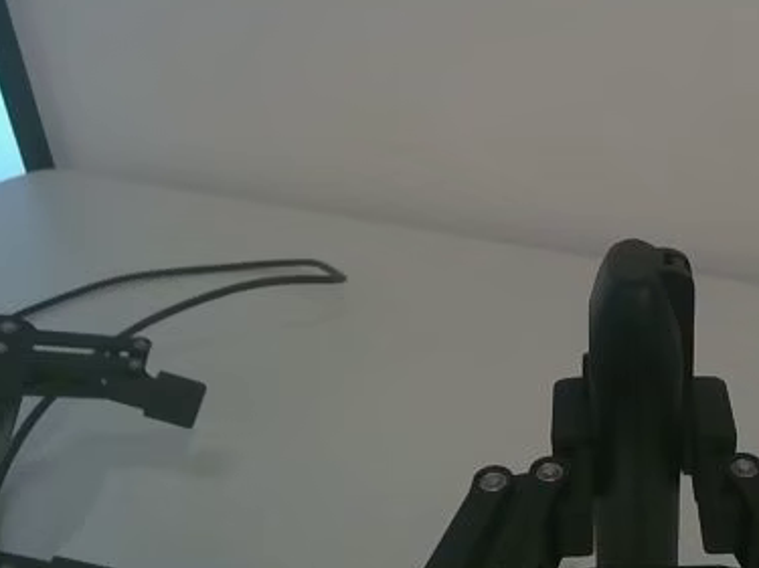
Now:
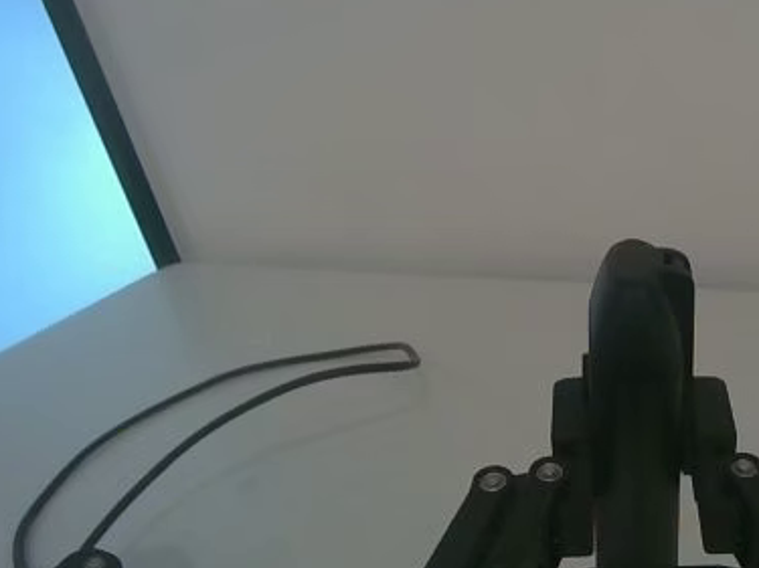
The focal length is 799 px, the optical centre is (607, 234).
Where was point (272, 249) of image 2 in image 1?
[162, 166]
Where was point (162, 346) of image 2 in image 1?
[40, 251]
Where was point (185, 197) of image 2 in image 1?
[70, 99]
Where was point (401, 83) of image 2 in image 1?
[329, 19]
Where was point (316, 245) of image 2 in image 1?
[212, 168]
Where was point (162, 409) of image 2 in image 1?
[43, 313]
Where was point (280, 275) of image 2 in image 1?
[170, 194]
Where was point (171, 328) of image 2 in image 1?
[48, 233]
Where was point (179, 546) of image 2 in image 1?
[66, 447]
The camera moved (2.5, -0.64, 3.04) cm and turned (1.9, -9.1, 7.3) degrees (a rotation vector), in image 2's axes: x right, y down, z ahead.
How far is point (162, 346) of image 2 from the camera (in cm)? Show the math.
Match in image 1: (40, 251)
Lens distortion: too large to triangulate
Depth ≈ 59.2 cm
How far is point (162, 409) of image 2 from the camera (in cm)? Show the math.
Match in image 1: (43, 313)
Lens distortion: too large to triangulate
Depth ≈ 50.6 cm
